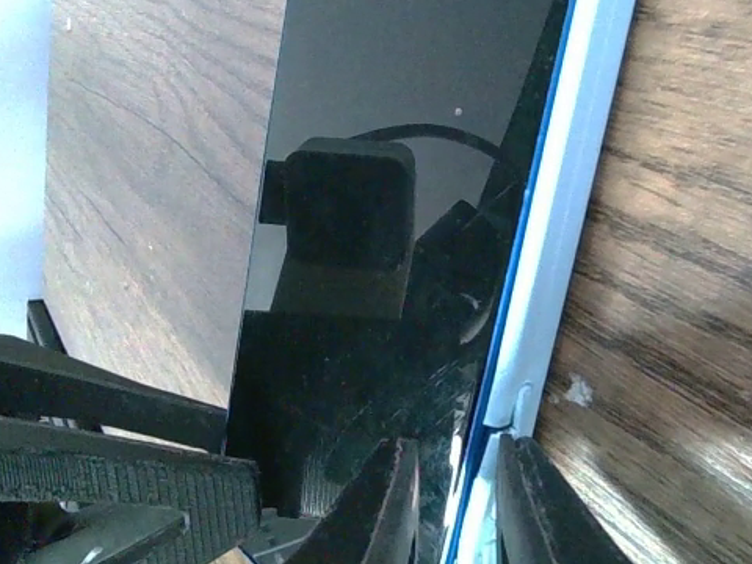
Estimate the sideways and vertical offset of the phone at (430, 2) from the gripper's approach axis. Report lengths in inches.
0.2 inches to the left and 2.6 inches up.
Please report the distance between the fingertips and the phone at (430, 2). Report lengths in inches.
Around 3.0 inches.
